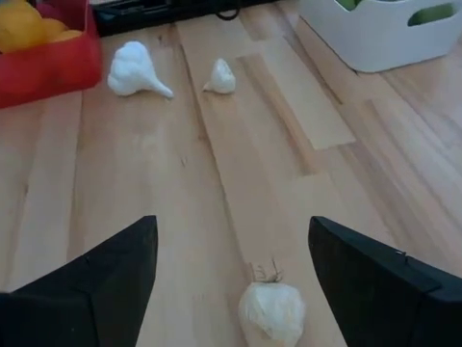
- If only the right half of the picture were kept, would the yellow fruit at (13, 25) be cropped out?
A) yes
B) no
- A
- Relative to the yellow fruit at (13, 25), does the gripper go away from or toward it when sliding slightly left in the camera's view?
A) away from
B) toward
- B
